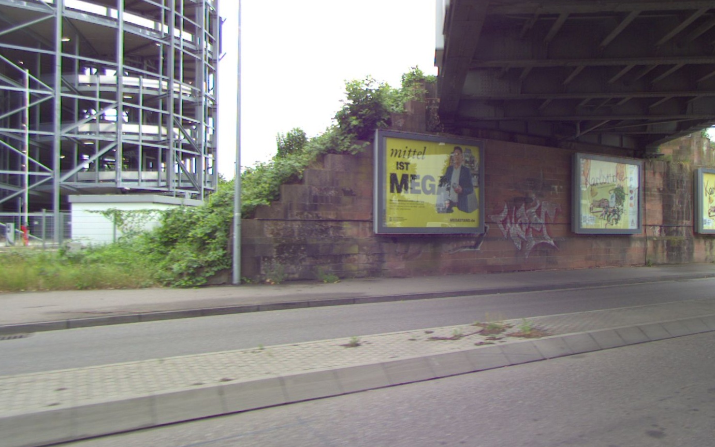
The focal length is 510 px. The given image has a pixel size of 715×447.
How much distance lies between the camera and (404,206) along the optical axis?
14.6 metres

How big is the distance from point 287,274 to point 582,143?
1442cm

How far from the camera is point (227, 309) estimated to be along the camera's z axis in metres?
9.37

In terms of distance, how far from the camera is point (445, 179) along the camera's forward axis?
1529 centimetres

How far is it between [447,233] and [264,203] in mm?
6025

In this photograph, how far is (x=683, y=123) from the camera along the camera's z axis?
18.4 metres

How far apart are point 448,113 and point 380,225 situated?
15.4 feet

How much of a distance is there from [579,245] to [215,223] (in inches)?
514

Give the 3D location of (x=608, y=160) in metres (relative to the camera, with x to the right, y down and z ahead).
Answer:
(9.61, -2.32, 19.06)

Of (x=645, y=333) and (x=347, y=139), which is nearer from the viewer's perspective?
(x=645, y=333)

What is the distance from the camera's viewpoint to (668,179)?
70.3 feet

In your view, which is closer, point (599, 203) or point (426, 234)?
point (426, 234)

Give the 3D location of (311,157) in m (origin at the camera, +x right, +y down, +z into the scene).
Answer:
(-1.28, -1.75, 14.21)

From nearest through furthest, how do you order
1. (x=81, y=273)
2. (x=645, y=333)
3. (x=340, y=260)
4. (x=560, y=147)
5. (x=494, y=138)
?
(x=645, y=333), (x=81, y=273), (x=340, y=260), (x=494, y=138), (x=560, y=147)

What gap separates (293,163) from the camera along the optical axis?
44.5 ft

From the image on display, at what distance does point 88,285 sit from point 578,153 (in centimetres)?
1586

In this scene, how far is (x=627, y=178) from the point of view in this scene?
1962cm

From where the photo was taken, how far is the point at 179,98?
49.6 m

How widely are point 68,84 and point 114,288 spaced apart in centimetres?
3864

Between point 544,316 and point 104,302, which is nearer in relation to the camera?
point 544,316

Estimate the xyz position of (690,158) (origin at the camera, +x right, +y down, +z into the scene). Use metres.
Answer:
(15.05, -2.83, 22.35)

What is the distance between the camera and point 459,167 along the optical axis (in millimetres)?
15581

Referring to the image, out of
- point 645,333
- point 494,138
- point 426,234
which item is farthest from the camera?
point 494,138
